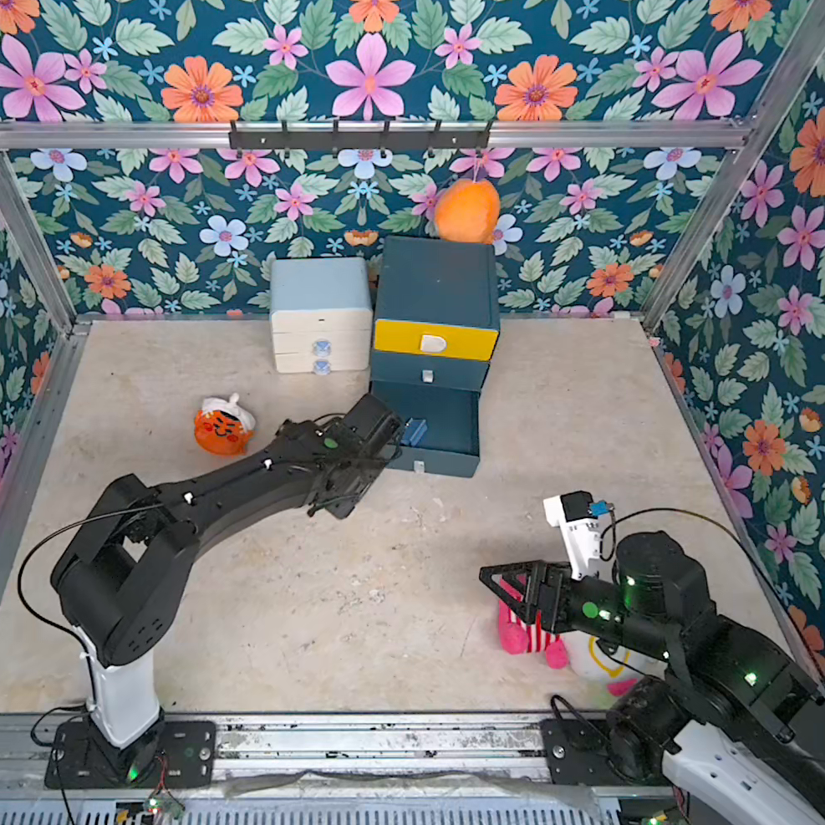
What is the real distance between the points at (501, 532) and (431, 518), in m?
0.108
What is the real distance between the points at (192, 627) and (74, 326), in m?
0.677
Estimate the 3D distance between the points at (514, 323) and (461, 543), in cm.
50.2
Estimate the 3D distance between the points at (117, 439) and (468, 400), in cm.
61.6
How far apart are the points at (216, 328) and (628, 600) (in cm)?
87.6
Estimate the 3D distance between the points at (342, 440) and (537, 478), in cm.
45.1
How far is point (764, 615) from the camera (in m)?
0.871
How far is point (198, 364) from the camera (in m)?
1.160
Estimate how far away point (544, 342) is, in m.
1.209
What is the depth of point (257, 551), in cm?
92.5
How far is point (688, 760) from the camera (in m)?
0.616
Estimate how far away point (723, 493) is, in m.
1.034
